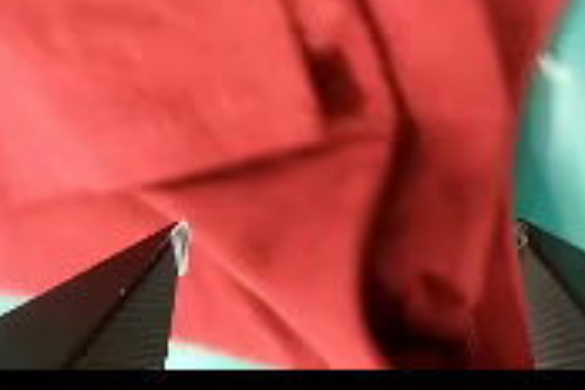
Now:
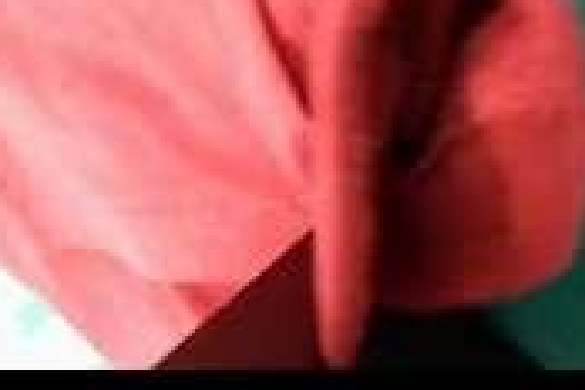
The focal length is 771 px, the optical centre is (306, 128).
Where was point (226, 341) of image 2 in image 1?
on the gripper
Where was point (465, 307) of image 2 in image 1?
on the gripper
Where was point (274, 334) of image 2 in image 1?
on the gripper
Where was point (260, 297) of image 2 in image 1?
on the gripper
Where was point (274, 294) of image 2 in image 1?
on the gripper
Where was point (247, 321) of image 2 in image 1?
on the gripper
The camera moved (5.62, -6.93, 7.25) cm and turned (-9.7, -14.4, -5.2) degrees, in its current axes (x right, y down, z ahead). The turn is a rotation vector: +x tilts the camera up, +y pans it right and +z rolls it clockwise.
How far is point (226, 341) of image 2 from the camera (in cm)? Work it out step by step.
In image 1: it moves with the camera, so can't triangulate
Depth ≈ 11.2 cm
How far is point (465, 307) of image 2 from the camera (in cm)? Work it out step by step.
In image 1: it moves with the camera, so can't triangulate
Depth ≈ 12.6 cm
